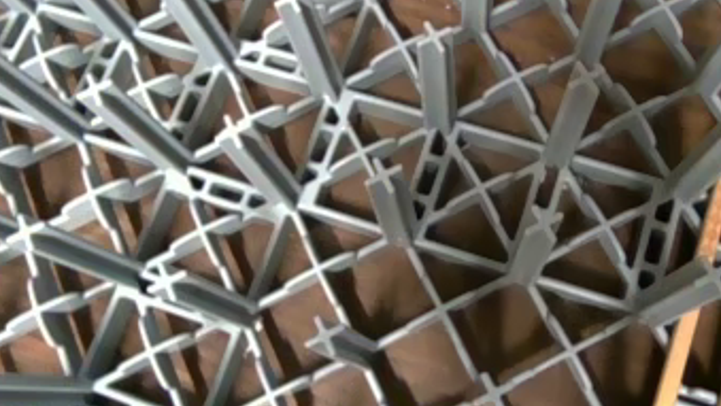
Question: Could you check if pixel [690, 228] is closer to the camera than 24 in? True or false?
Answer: true

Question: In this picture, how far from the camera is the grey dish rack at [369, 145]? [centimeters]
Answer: 33.0 cm

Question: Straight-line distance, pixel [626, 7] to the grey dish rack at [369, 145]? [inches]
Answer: 5.6 in

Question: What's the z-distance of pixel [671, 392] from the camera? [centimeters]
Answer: 25.8 cm

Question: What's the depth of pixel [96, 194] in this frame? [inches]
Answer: 12.6 in

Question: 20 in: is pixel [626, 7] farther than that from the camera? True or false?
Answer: false

